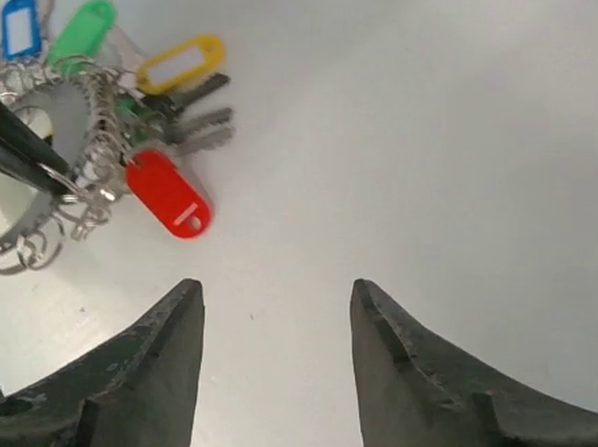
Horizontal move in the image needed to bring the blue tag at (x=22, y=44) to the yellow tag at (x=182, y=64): right.
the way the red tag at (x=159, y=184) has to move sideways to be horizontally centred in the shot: right.
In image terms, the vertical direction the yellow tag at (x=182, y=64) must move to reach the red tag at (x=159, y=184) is down.
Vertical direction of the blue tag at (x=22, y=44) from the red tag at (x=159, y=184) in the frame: up
